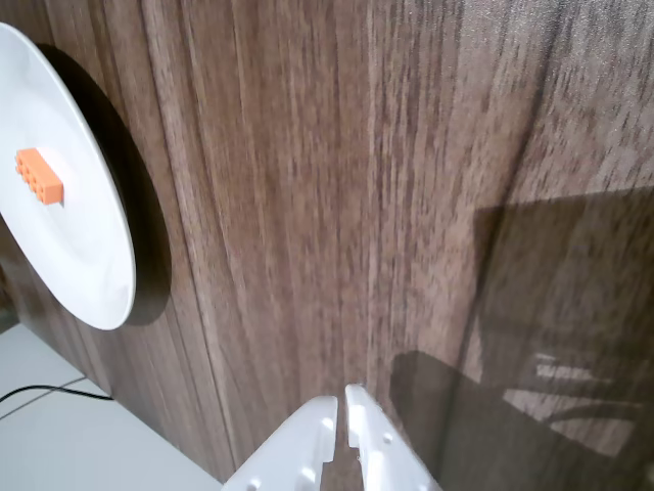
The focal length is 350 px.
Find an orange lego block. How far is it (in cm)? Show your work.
Position in the image: (40, 177)
Opposite edges: (28, 185), (50, 168)
Size in pixels = sqrt((50 - 28)^2 + (185 - 168)^2) = 28 px
Real size ≈ 1.6 cm
Distance from the camera = focal length * real size / size in pixels = 350 * 1.6 / 28 = 20.0 cm
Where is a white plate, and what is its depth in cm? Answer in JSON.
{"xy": [87, 266], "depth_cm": 23.7}
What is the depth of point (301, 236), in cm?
13.7
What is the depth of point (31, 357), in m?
0.384
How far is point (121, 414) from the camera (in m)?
0.339
